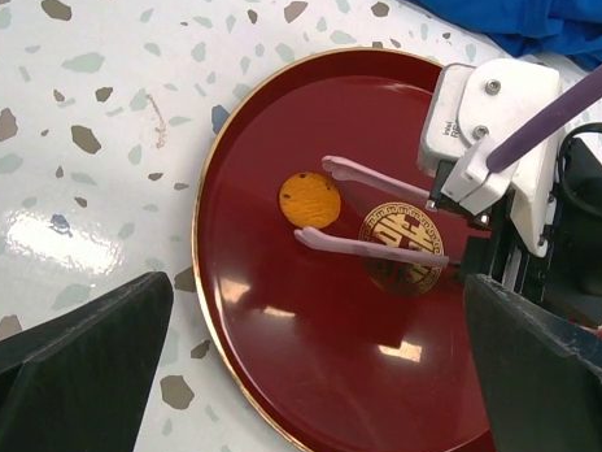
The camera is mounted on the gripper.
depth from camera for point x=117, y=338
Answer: 4.6 inches.
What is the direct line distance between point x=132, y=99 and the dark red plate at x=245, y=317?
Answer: 6.2 inches.
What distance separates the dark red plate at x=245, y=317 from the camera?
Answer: 12.6 inches.
